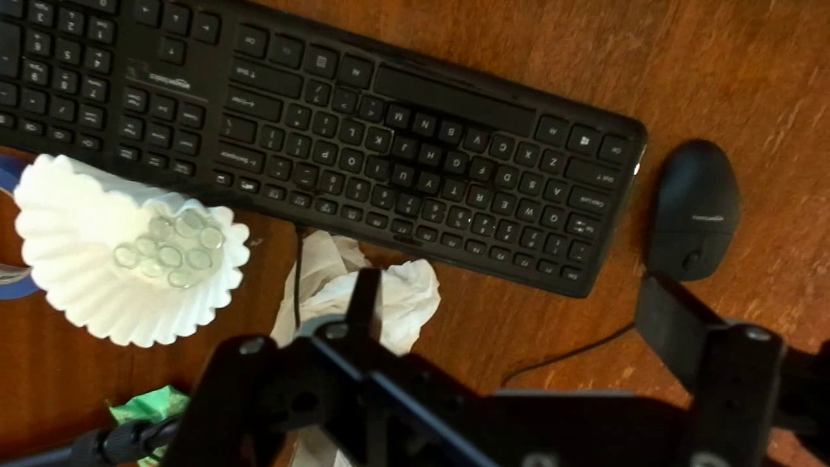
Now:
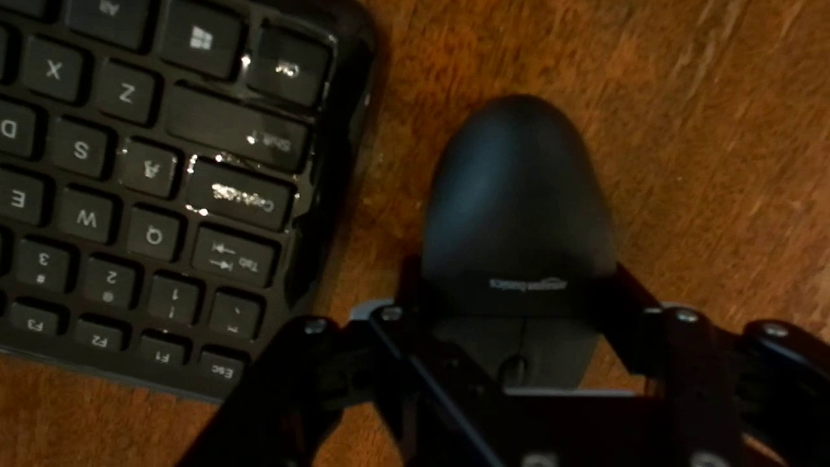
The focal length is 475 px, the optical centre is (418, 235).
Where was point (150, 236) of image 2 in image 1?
[552, 218]
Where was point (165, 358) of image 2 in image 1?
[549, 270]
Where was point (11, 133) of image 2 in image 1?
[508, 179]
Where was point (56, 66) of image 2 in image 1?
[529, 153]
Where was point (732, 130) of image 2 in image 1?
[792, 166]
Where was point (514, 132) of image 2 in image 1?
[705, 172]
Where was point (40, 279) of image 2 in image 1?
[506, 237]
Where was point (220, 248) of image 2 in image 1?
[579, 222]
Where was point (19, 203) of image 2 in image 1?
[504, 206]
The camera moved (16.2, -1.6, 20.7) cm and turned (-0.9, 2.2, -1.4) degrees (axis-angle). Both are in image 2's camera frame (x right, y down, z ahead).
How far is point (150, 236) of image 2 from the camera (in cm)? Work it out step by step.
Same point in image 1: (552, 218)
Lens distortion: small
Without the rotation = (552, 218) rotated by (0.9, -2.2, 1.4) degrees = (533, 214)
Parallax in x = 533 − 150 = 383 px
Pixels from centre = 533 − 418 = 115 px
Depth = (focal length × move right − pixels from centre × move ahead) ÷ parallax = (475 × 16.2 − 115 × 20.7) ÷ 383 = (7695 − 2380.5) ÷ 383 = 5314.5 ÷ 383 = 13.9 cm
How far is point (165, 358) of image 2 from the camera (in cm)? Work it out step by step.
Same point in image 1: (549, 270)
Lens distortion: small
Without the rotation = (549, 270) rotated by (0.9, -2.2, 1.4) degrees = (529, 265)
Parallax in x = 529 − 165 = 364 px
Pixels from centre = 529 − 418 = 111 px
Depth = (focal length × move right − pixels from centre × move ahead) ÷ parallax = (475 × 16.2 − 111 × 20.7) ÷ 364 = (7695 − 2297.7) ÷ 364 = 5397.3 ÷ 364 = 14.8 cm
